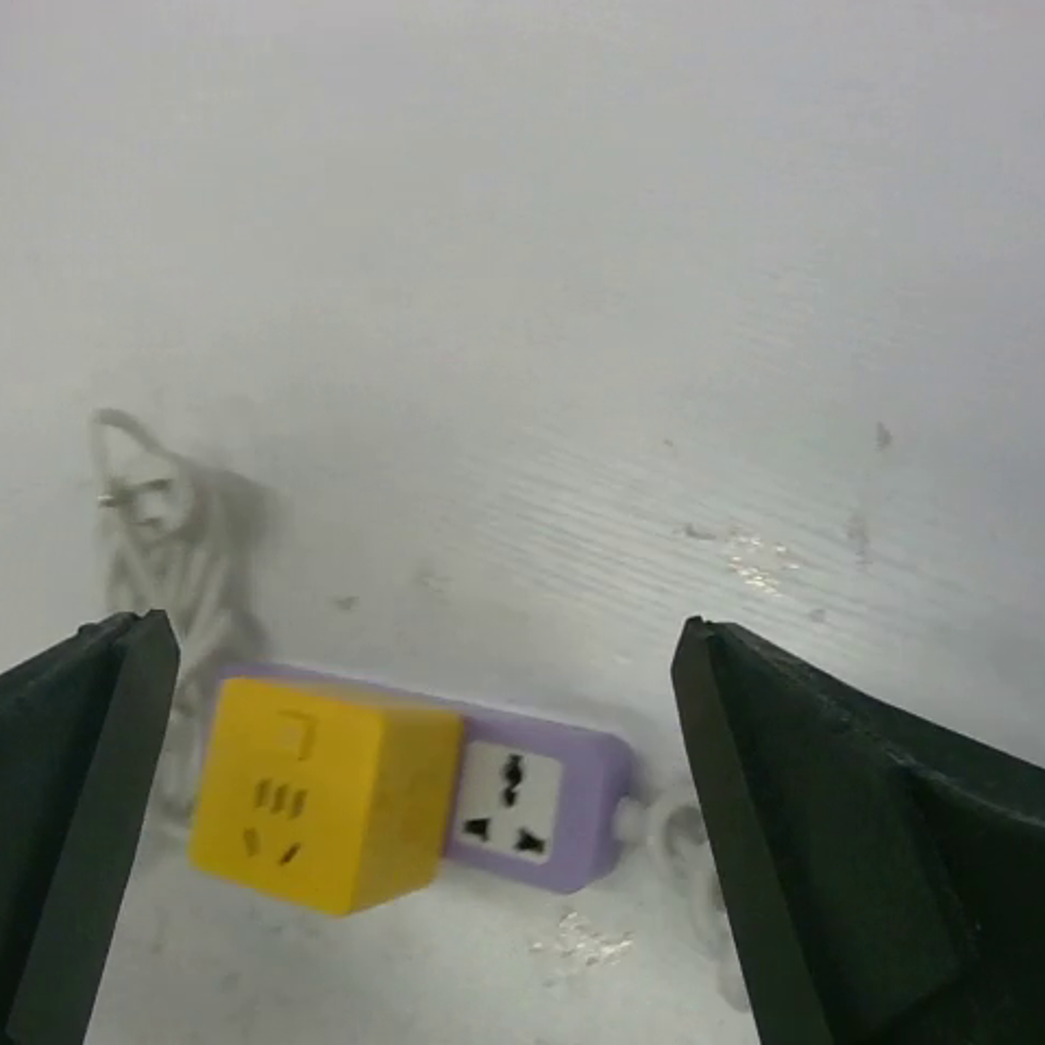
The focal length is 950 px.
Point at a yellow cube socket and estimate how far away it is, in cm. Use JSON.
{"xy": [334, 756], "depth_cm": 27.3}
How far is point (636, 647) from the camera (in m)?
0.328
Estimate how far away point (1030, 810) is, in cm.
7.3
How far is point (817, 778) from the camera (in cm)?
9.7
